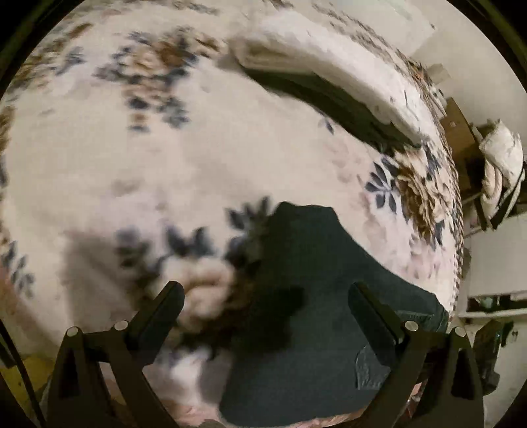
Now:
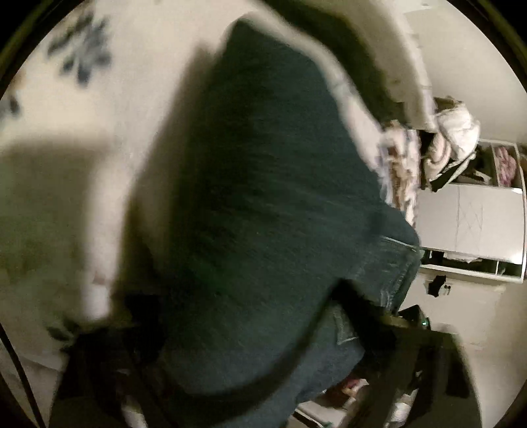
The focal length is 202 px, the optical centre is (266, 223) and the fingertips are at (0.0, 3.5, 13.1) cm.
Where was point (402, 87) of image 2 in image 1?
[381, 109]
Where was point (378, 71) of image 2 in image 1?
[361, 106]
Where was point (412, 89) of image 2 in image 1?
[386, 106]
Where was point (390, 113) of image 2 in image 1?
[393, 138]
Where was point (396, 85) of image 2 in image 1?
[378, 111]
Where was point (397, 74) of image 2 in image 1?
[371, 101]
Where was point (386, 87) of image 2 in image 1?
[374, 115]
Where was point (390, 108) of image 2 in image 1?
[391, 133]
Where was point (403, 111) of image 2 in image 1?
[396, 129]
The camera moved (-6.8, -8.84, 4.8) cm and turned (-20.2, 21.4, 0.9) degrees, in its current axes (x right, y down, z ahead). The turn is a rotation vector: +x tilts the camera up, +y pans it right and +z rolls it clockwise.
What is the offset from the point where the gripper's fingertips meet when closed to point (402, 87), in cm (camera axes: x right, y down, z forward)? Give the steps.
Match in image 1: (381, 109)
Lens distortion: too large to triangulate
Depth ≈ 14.4 cm
Right of the camera ≈ 14.8 cm
Down from the camera ≈ -14.9 cm
Offset = (right, down, depth) - fingertips = (14.8, -14.9, 14.4) - (0.0, 3.5, 13.1) = (14.8, -18.4, 1.3) cm
Between the fingers? no
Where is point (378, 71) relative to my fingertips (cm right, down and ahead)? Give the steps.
Match in image 1: (361, 106)
Lens distortion: too large to triangulate
Depth ≈ 14.2 cm
Right of the camera ≈ 11.8 cm
Down from the camera ≈ -15.9 cm
Offset = (right, down, depth) - fingertips = (11.8, -15.9, 14.2) - (0.0, 3.5, 13.1) = (11.8, -19.4, 1.1) cm
Between the fingers? no
